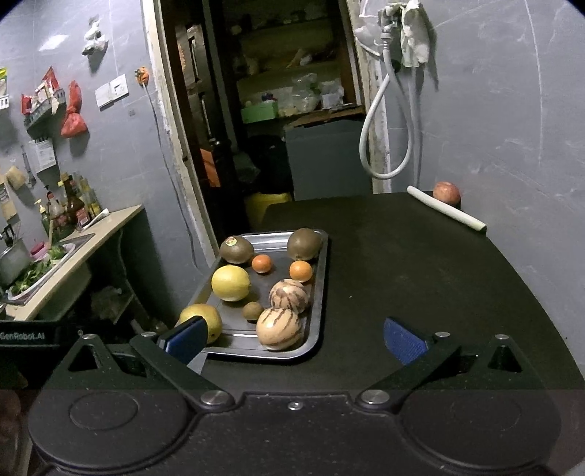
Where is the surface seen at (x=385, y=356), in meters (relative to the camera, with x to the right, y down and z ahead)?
(0.102, 0.119, 0.287)

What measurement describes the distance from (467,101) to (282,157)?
58.16 inches

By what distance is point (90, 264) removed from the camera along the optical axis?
3.290 feet

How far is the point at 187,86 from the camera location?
55.03 inches

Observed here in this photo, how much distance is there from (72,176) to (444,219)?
1474 mm

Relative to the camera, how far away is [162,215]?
3.432ft

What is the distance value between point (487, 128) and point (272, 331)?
1.632ft

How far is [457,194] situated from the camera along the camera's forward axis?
1.787 ft

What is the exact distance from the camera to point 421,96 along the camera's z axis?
0.652 m

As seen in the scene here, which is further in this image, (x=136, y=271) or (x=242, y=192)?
(x=242, y=192)

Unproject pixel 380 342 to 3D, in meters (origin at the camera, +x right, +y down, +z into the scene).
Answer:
(0.100, 0.109, 0.305)

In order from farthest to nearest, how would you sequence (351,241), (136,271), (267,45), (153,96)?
(267,45) → (136,271) → (153,96) → (351,241)

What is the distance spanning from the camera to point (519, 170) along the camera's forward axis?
12.16 inches

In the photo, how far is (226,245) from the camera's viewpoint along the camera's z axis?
48.7 centimetres

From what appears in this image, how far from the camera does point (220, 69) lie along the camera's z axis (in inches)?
63.17

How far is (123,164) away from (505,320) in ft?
4.187

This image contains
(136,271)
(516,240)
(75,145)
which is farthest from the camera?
(136,271)

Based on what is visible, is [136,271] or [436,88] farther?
[136,271]

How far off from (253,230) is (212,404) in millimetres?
2012

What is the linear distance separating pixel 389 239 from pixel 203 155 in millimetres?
1509

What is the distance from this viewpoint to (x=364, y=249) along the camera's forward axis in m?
0.479

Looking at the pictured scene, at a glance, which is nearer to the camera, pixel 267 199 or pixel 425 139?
pixel 425 139

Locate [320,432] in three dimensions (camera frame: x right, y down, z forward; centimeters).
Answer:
(0.5, 3.5, 4.5)
